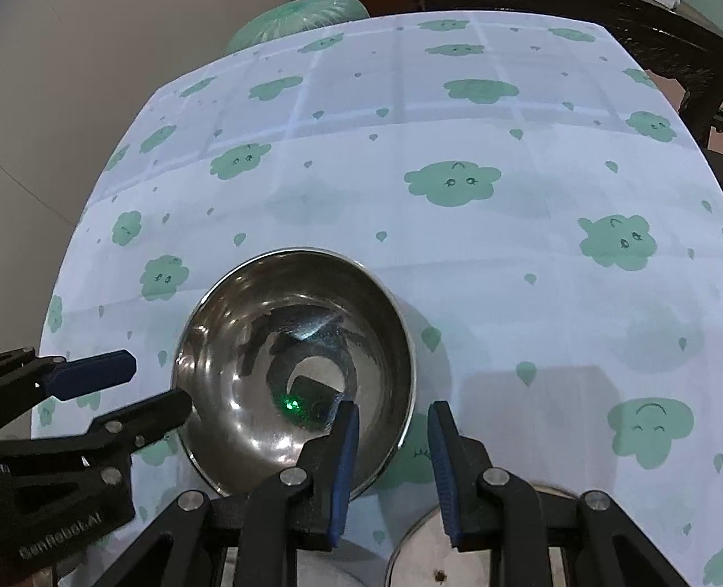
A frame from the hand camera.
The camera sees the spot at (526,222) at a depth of 204 millimetres.
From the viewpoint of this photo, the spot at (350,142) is 271 millimetres away.
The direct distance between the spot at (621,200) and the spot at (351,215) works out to 202 millimetres.
